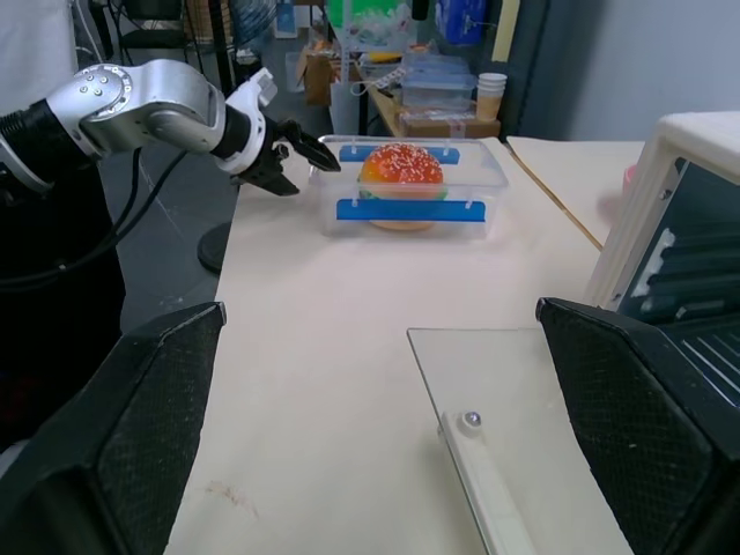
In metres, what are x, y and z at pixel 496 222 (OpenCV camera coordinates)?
(0.148, -0.057, 0.502)

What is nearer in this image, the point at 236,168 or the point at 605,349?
the point at 605,349

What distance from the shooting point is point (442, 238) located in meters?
0.473

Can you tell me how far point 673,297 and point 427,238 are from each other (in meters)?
0.224

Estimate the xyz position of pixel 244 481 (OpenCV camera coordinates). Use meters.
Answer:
(-0.067, 0.118, 0.259)

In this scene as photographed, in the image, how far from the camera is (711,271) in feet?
0.994

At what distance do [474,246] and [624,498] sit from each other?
1.327ft

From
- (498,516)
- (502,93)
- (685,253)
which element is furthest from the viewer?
(502,93)

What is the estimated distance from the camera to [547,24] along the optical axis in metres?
1.043

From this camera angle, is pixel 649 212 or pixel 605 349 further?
pixel 649 212

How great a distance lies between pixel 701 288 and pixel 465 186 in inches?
8.12

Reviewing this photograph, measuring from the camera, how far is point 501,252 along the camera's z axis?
0.457 meters

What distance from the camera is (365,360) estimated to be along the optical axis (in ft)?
1.105

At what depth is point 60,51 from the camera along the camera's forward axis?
1.640 ft

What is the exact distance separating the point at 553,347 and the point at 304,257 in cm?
35.9

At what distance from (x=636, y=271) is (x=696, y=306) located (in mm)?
76

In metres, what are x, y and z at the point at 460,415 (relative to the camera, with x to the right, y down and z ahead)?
(0.055, 0.078, 0.251)

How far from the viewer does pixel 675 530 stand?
0.061m

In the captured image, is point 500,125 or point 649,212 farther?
point 500,125

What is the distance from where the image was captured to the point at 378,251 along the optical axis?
17.83 inches

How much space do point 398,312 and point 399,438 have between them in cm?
12.0

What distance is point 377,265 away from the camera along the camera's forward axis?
17.06 inches

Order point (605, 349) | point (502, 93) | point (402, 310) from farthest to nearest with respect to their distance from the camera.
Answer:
point (502, 93) > point (402, 310) > point (605, 349)
